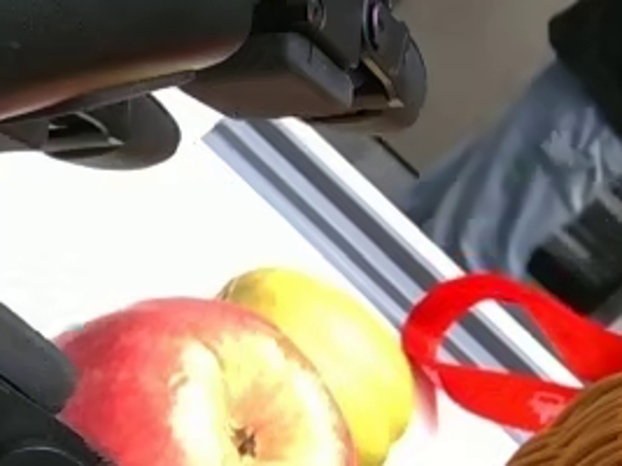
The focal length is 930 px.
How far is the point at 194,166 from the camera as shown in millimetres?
421

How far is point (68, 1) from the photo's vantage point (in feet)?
0.239

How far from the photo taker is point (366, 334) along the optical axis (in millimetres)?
275

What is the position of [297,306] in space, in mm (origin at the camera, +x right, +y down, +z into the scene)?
(-4, 21, 265)

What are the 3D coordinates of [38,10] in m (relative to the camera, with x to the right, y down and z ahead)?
(-0.021, -0.017, 0.071)

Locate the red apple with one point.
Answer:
(199, 460)

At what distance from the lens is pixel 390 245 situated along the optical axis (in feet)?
1.600

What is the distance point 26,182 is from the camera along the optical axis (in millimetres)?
316

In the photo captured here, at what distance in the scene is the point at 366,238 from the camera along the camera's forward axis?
1.600 ft

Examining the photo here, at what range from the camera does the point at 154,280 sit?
0.323m

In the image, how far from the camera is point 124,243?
329 millimetres
